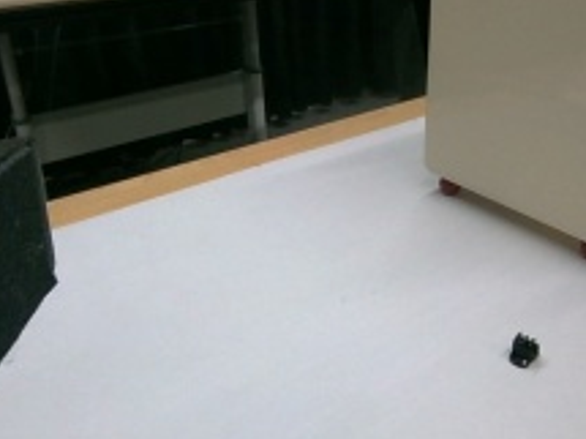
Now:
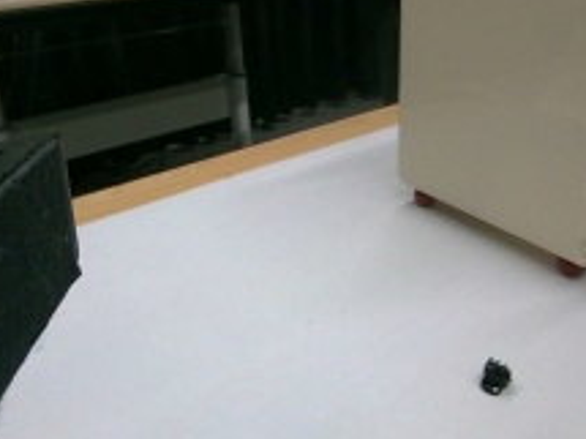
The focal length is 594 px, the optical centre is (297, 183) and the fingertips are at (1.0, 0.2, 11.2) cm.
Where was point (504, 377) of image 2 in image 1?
[532, 350]
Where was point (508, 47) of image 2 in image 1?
[535, 41]
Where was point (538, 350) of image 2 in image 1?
[564, 327]
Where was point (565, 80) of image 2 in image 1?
out of view
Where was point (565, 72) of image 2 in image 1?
out of view
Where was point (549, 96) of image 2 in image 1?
[575, 87]
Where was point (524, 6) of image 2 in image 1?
[552, 1]
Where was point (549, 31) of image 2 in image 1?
[576, 24]
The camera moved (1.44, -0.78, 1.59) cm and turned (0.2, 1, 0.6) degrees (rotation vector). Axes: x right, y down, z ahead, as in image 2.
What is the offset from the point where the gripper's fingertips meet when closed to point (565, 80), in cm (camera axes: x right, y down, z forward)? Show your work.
Match in image 1: out of view, so can't triangulate
Depth by eye ≈ 31.6 cm
Right of the camera = (x - centre x) × depth / focal length = (565 - 297) × 31.6 / 594 = 14.3 cm
Down from the camera = (y - centre y) × depth / focal length = (80 - 183) × 31.6 / 594 = -5.5 cm
Offset = (right, down, depth) - fingertips = (14.3, -5.5, 31.6) - (1.0, 0.2, 11.2) = (13.3, -5.7, 20.4) cm
Between the fingers? no
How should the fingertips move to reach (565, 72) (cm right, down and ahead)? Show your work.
Match in image 1: out of view, so can't triangulate
Depth by eye ≈ 31.5 cm
Right of the camera = (x - centre x) × depth / focal length = (565 - 297) × 31.5 / 594 = 14.2 cm
Down from the camera = (y - centre y) × depth / focal length = (72 - 183) × 31.5 / 594 = -5.9 cm
Offset = (right, down, depth) - fingertips = (14.2, -5.9, 31.5) - (1.0, 0.2, 11.2) = (13.2, -6.1, 20.3) cm
Between the fingers? no
